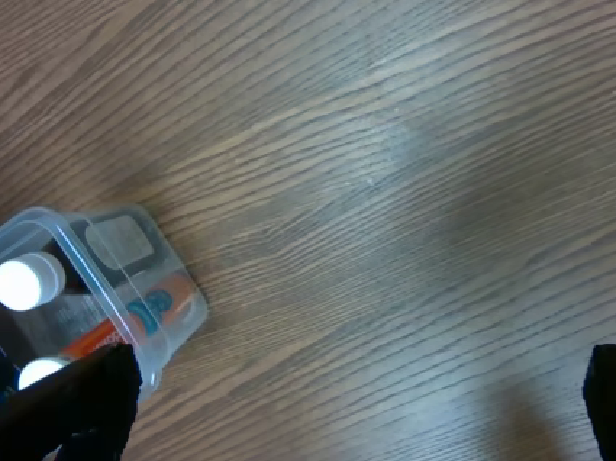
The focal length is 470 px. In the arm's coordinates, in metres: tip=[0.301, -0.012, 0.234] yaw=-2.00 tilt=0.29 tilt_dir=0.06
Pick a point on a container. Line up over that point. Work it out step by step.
Container: at (145, 300)
Where the gripper would land: (405, 188)
Offset right in the picture ≈ -0.164 m
Offset up in the picture ≈ -0.069 m
Picture right, in the arm's axes = (cos(yaw), sin(yaw)) = (cos(-2.00), sin(-2.00)) = (-0.416, -0.909)
Picture up, in the arm's axes = (-sin(yaw), cos(yaw)) = (0.909, -0.416)
Move = offset right × picture right + offset up × picture up = -0.164 × (-0.416, -0.909) + (-0.069) × (0.909, -0.416) = (0.006, 0.178) m
Target = tip + move = (0.301, -0.012) + (0.006, 0.178) = (0.307, 0.166) m
Distance to move = √(0.006² + 0.178²) = 0.178 m
Already lined up (within 0.02 m)? 0.178 ≥ 0.02, so no
